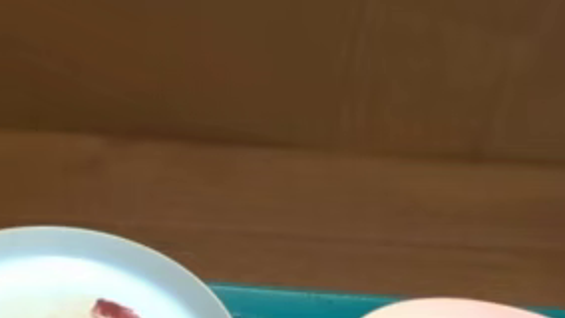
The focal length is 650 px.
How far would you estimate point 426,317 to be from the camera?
1.263 ft

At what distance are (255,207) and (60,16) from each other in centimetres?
24.3

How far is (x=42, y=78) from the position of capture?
22.85 inches

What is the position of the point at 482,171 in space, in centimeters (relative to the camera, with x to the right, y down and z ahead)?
(17.9, 1.4, 64.8)

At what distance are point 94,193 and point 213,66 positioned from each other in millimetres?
171

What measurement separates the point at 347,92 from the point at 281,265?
229 millimetres

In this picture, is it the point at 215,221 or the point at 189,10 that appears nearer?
the point at 215,221

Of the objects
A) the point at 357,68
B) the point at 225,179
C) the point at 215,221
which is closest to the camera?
the point at 215,221

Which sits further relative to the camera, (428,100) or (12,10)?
(428,100)

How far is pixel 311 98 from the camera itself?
619 mm

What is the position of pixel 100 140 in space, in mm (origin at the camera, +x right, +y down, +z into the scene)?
(-169, -19, 586)

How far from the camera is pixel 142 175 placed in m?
0.54

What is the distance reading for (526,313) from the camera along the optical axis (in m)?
0.40

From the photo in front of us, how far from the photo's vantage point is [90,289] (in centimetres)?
34.8

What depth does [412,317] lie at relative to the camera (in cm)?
38.0

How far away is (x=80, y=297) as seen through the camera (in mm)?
341

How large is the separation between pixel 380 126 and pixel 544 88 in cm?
14.4

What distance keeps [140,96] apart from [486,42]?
0.31 meters

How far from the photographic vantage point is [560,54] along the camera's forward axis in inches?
24.98

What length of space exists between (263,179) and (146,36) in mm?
165

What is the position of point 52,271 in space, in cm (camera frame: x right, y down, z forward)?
(-13.0, 6.3, 34.9)

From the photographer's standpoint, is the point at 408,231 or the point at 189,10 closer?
the point at 408,231

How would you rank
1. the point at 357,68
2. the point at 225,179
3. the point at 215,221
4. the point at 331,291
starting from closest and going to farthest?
the point at 331,291 < the point at 215,221 < the point at 225,179 < the point at 357,68
